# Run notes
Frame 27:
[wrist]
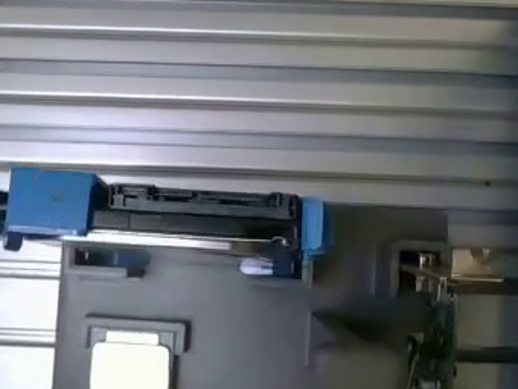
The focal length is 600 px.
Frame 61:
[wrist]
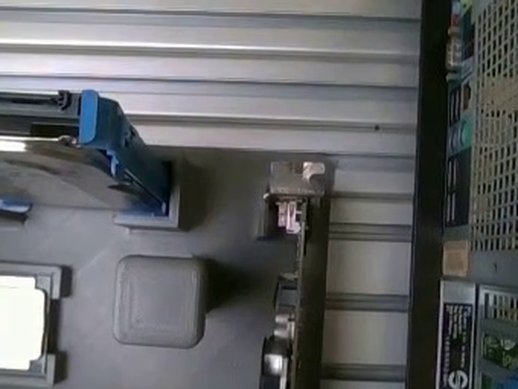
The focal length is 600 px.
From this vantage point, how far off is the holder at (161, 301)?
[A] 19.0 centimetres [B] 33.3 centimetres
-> [A]
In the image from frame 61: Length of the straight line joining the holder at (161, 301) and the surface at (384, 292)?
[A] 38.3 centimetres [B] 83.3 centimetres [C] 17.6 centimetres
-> [C]
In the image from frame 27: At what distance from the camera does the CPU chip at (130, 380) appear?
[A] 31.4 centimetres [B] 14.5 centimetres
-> [A]
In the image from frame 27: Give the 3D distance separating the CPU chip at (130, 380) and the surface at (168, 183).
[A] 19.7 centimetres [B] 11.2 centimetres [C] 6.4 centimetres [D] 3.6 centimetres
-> [B]
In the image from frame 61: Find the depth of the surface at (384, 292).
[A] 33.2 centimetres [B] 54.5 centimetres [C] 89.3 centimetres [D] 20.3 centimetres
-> [A]
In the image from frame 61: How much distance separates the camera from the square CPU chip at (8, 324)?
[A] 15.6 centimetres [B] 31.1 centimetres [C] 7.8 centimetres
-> [B]
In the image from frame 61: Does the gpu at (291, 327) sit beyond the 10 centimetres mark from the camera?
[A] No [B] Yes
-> [B]
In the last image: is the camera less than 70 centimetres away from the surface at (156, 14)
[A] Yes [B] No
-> [A]
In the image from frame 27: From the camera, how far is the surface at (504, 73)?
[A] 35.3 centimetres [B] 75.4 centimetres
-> [A]
